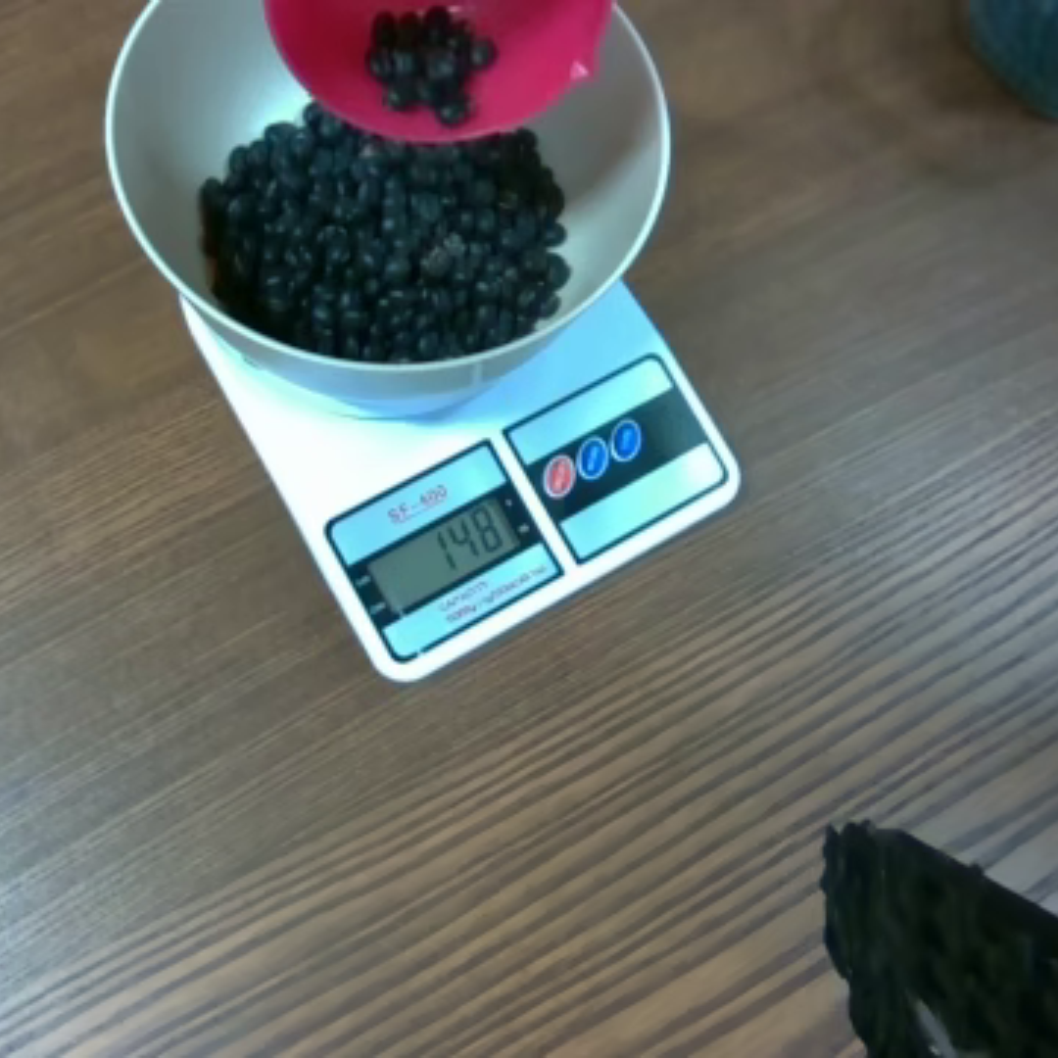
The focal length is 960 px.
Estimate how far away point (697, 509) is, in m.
0.345
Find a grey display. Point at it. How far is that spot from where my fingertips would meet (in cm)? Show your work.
Where the fingertips would meet: pixel (401, 869), depth ≈ 9.5 cm
Grey display: pixel (468, 542), depth ≈ 33.3 cm
Forward = object depth - fingertip depth = 33.3 - 9.5 = 23.8 cm
Right of the fingertips ≈ 2.1 cm
Down from the fingertips ≈ -3.0 cm
Total distance = sqrt(forward^2 + right^2 + down^2) = sqrt(23.8^2 + 2.1^2 + (-3.0)^2) = 24.1 cm
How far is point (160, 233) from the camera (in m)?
0.289
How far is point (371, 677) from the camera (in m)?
0.337
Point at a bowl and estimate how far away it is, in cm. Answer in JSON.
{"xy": [207, 86], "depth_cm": 31.7}
